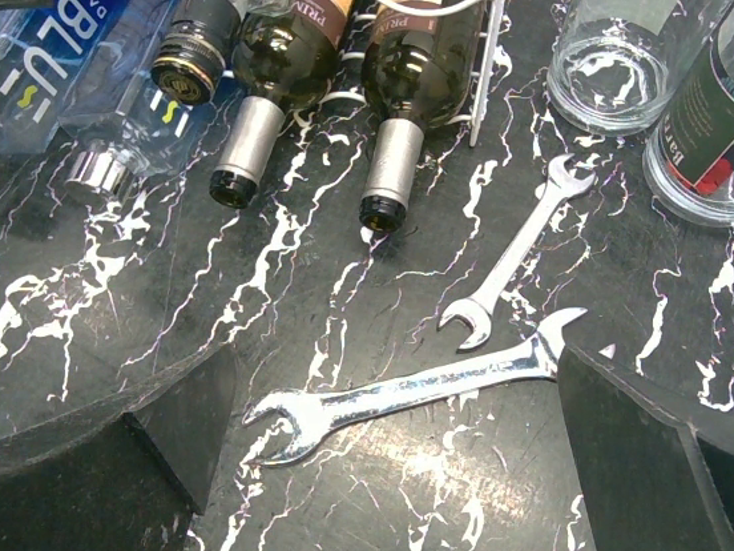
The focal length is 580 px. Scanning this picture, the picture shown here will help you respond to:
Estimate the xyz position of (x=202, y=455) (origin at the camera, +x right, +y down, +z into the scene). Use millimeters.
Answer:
(-35, 39, 126)

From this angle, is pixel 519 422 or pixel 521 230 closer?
pixel 519 422

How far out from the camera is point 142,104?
1.160 ft

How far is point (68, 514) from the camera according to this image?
0.077 meters

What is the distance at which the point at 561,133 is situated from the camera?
1.397 ft

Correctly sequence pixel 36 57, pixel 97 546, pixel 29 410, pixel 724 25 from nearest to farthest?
pixel 97 546
pixel 724 25
pixel 29 410
pixel 36 57

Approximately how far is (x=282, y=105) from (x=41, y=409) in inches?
9.29

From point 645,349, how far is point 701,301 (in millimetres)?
55

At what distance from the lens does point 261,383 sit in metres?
0.351

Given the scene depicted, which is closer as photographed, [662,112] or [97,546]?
[97,546]

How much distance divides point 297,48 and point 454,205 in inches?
5.75

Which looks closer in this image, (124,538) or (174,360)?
(124,538)

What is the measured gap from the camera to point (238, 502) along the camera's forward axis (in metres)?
0.323

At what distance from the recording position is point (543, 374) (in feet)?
1.126

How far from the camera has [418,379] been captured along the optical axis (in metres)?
0.348

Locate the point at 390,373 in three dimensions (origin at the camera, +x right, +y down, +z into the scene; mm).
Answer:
(15, 60, 352)

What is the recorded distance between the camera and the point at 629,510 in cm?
10.0

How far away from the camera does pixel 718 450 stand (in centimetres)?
7.4

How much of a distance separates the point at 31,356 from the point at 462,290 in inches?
10.62

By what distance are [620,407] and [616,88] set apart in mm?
359

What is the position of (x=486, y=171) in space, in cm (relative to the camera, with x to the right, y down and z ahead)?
(8.7, -7.5, 41.3)

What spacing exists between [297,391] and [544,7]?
0.380 metres

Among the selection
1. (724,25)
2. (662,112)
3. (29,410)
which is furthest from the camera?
(662,112)
